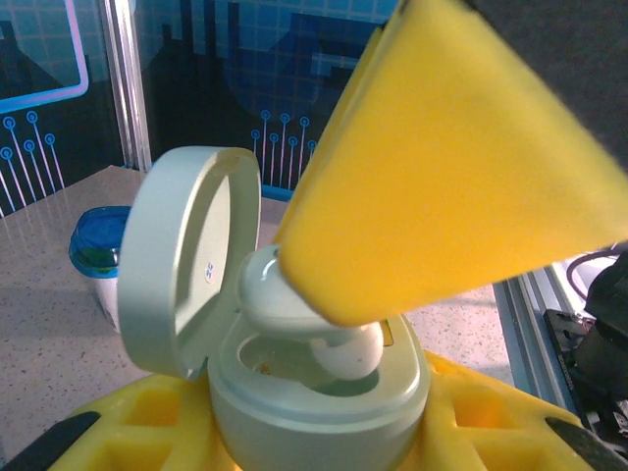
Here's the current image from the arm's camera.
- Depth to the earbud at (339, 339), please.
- around 6.3 centimetres
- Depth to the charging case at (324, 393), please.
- around 6.1 centimetres
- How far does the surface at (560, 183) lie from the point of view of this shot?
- around 3.6 centimetres
